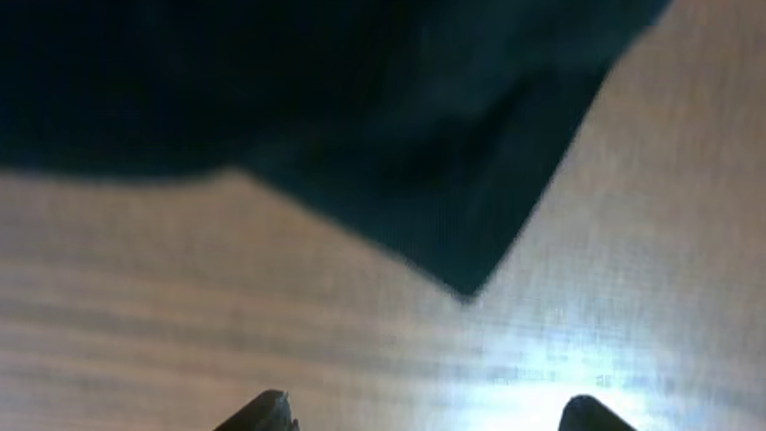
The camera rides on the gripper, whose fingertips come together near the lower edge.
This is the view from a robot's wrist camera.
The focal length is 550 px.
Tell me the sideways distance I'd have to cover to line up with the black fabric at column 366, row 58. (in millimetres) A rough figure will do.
17mm to the left
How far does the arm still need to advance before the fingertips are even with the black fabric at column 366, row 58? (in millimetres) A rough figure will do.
85mm
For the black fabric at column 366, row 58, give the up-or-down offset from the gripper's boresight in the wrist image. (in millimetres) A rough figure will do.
49mm up
